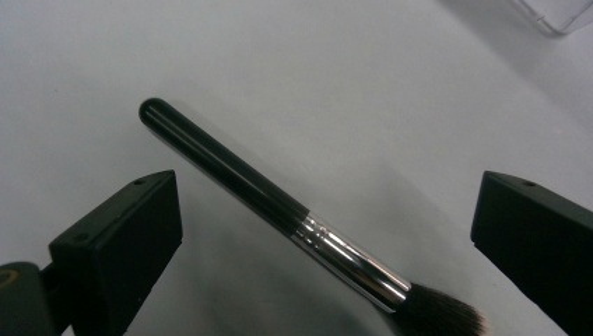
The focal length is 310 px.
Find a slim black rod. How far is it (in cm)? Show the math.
Location: (270, 202)
Endpoints: (141, 105), (299, 224)
Apparent span = √((299 − 141)² + (224 − 105)²) = 198 px
Physical span ≈ 7.4 cm
Depth = focal length × physical span / apparent span = 310 × 7.4 / 198 = 11.6 cm
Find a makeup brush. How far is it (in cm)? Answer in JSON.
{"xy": [425, 311], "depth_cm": 10.8}
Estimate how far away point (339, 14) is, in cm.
12.5
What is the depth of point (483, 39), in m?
0.13
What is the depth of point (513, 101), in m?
0.12
